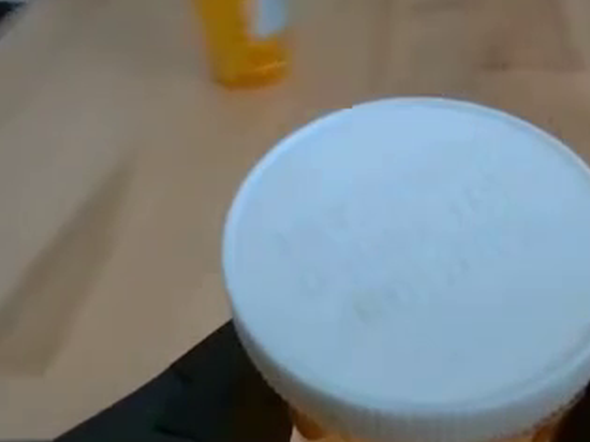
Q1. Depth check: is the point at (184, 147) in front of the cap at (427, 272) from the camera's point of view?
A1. No.

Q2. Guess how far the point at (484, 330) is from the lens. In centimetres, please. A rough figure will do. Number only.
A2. 6

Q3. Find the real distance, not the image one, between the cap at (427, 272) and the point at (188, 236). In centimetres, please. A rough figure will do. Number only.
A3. 17

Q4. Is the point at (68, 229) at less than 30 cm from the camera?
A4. Yes.

